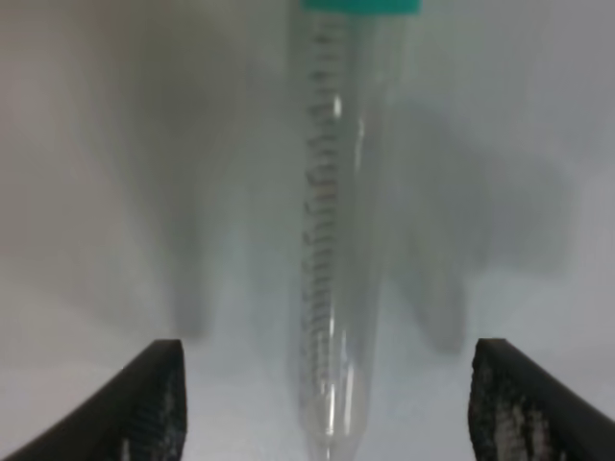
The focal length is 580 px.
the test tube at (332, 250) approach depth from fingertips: 17 mm
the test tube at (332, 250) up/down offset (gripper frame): up: 21 mm
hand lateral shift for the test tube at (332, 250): right: 3 mm
